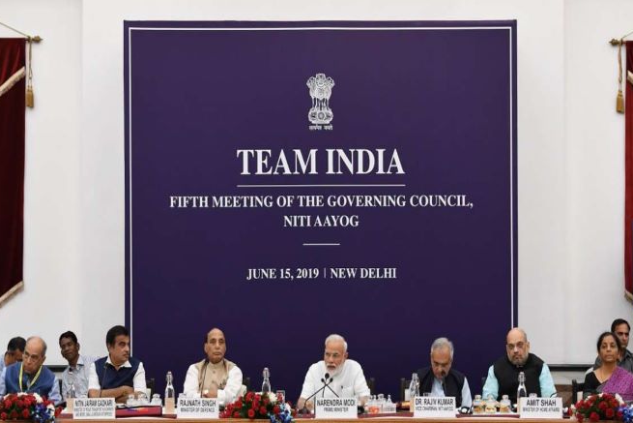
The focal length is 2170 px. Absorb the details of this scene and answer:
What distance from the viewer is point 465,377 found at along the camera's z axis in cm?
1377

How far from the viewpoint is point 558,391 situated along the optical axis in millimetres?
14935

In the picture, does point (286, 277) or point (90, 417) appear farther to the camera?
point (286, 277)

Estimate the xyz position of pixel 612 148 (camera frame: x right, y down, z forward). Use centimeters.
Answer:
(218, -46, 1596)

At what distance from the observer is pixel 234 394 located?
12702 millimetres

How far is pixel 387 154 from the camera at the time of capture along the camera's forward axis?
48.2ft

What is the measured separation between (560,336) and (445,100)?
6.56 ft

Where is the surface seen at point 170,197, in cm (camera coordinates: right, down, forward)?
(-98, -9, 1456)

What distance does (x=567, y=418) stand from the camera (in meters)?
11.1

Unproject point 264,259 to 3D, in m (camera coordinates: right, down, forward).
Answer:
(-0.35, 0.33, 14.64)

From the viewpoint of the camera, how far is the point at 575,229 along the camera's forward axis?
15958mm

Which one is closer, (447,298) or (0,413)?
(0,413)

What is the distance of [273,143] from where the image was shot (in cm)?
1466

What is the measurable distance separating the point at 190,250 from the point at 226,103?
102cm

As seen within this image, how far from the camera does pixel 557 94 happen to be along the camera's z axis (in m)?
15.5

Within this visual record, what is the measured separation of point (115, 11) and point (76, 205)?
154 cm

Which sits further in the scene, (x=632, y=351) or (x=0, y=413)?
(x=632, y=351)

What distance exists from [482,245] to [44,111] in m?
3.50

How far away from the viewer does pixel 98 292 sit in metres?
15.3

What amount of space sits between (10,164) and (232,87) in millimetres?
2102

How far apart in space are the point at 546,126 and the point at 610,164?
76 cm
